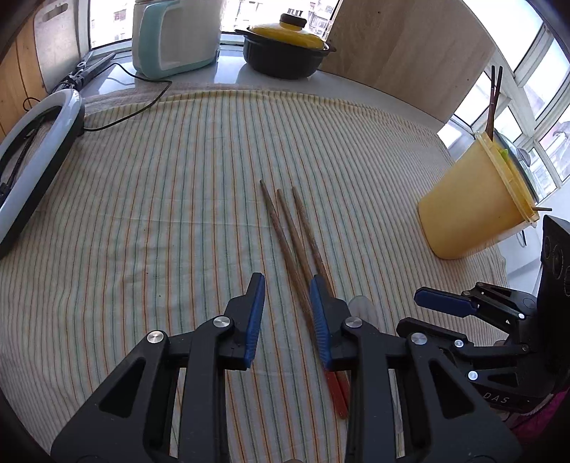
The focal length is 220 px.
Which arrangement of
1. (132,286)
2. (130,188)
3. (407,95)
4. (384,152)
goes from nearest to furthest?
(132,286) → (130,188) → (384,152) → (407,95)

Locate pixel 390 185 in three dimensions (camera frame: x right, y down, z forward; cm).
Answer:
(13.7, -5.2, 26.2)

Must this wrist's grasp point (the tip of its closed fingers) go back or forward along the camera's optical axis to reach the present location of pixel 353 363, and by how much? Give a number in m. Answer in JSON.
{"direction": "back", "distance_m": 0.066}

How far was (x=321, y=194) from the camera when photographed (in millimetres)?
219

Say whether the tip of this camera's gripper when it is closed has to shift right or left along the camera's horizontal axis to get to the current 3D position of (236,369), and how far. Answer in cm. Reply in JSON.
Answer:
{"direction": "left", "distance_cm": 1.7}

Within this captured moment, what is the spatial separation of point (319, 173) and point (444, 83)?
24.97 inches

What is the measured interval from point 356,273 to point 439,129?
631 mm

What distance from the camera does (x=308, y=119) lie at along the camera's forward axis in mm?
279

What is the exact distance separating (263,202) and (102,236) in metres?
0.147

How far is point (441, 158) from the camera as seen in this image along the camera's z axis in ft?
1.248

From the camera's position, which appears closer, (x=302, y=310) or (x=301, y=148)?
(x=302, y=310)

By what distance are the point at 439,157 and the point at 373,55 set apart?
0.962 ft

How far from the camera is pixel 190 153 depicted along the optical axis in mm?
197

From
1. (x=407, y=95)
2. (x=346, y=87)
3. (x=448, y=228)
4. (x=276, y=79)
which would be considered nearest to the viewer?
(x=448, y=228)

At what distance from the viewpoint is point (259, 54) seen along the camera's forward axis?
293 mm

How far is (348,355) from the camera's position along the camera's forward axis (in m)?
0.064

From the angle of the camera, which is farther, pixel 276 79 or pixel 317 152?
pixel 276 79

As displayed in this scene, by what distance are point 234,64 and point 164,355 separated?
44.5 centimetres

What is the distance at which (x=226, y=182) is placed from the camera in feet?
0.634

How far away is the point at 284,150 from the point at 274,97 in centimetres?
11.8

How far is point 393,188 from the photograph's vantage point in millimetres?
262

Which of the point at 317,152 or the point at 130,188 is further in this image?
the point at 317,152

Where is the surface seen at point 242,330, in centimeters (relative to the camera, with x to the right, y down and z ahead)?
(-1.6, 3.9, 7.4)

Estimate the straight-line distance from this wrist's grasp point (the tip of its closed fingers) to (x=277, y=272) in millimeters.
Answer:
38

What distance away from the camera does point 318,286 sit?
0.107m

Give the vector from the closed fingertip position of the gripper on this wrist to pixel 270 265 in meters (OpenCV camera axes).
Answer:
(-0.012, -0.003, 0.039)

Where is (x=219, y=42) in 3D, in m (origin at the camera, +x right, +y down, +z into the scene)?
(-0.123, -0.338, 0.287)
